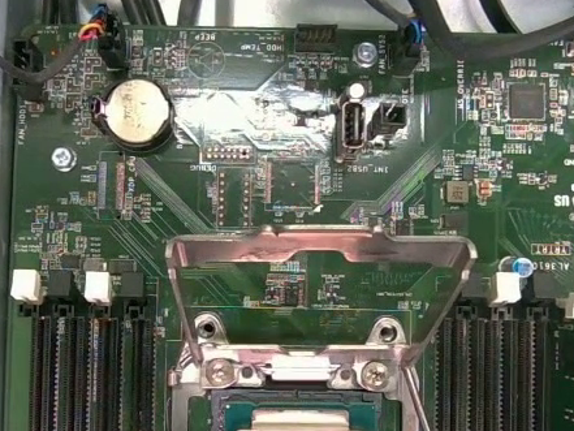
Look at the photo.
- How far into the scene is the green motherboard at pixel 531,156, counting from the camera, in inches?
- ~6.4 inches
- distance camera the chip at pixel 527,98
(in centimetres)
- ~16.3 centimetres
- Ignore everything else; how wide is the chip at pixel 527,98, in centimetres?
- ~1.1 centimetres
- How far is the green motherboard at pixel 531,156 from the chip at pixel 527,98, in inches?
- ~0.7 inches
